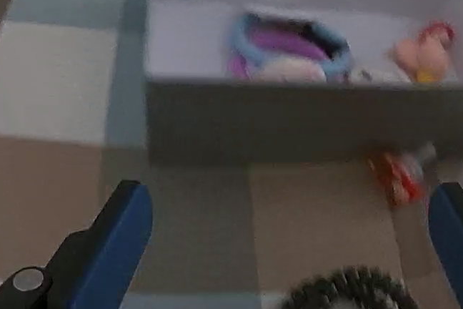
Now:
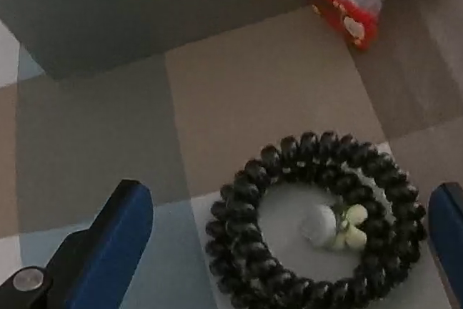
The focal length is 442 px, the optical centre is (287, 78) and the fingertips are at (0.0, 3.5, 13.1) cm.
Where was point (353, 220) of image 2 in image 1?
out of view
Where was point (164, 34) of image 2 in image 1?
[252, 156]
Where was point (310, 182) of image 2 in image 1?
[351, 298]
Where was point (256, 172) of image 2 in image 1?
[328, 288]
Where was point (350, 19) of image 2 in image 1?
[399, 184]
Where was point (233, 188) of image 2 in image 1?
[301, 294]
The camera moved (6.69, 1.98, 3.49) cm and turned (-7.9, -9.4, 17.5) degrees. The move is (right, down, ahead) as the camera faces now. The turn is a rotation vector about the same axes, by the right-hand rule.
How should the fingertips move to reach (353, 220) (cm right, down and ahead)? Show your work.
Same point in image 1: out of view, so can't triangulate
Depth by eye ≈ 11.3 cm
Right of the camera ≈ 1.8 cm
Down from the camera ≈ 3.8 cm
From the fingertips = (right, down, depth) - fingertips = (1.8, 3.8, 11.3) - (0.0, 3.5, 13.1) = (1.8, 0.3, -1.8) cm
Is that point where the fingertips would close? yes
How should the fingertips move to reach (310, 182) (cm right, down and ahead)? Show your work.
Same point in image 1: (351, 298)
Lens distortion: too large to triangulate
Depth by eye ≈ 12.5 cm
Right of the camera = (x - centre x) × depth / focal length = (310 - 287) × 12.5 / 442 = 0.7 cm
Down from the camera = (y - centre y) × depth / focal length = (182 - 78) × 12.5 / 442 = 2.9 cm
From the fingertips = (right, down, depth) - fingertips = (0.7, 2.9, 12.5) - (0.0, 3.5, 13.1) = (0.7, -0.6, -0.6) cm
Is that point where the fingertips would close? yes
